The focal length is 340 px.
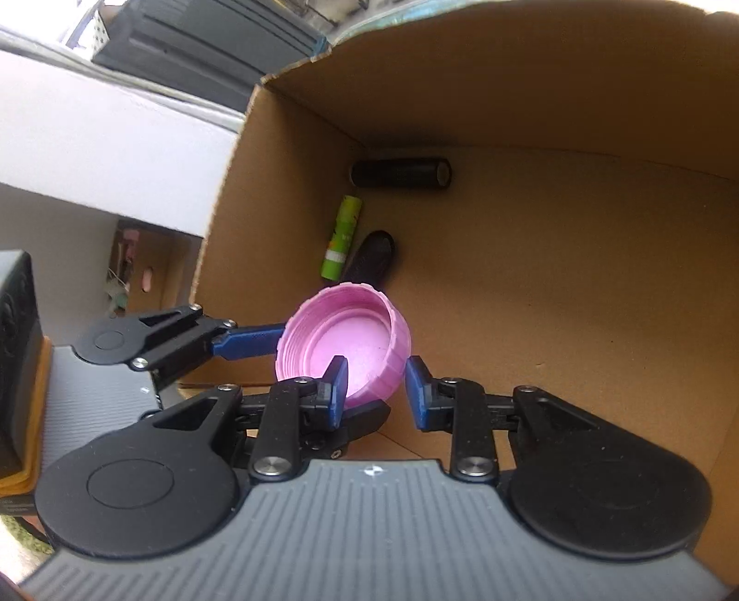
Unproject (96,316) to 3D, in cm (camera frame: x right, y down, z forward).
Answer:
(-116.4, 11.1, 110.2)

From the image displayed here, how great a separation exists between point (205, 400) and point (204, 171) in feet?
3.16

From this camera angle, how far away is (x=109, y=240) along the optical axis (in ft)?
3.55

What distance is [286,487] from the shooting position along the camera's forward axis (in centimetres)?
5.3

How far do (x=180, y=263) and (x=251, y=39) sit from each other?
784 mm

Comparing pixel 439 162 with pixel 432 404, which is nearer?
pixel 432 404

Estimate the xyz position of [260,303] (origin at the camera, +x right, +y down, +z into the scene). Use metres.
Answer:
(-0.078, 0.009, 0.226)

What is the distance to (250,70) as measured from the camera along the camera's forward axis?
922 millimetres

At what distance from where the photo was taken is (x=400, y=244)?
0.728ft

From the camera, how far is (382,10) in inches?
39.40

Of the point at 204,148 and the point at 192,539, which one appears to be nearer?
the point at 192,539

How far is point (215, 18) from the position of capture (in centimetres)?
75.9

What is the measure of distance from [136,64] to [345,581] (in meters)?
1.13

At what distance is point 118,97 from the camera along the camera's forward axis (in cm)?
60.7

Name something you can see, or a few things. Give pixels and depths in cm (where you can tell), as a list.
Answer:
- box [554,115]
- white ledge [92,147]: 58.8 cm

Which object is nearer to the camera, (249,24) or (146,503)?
(146,503)

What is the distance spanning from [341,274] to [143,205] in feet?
2.60

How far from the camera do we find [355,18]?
108.7 centimetres
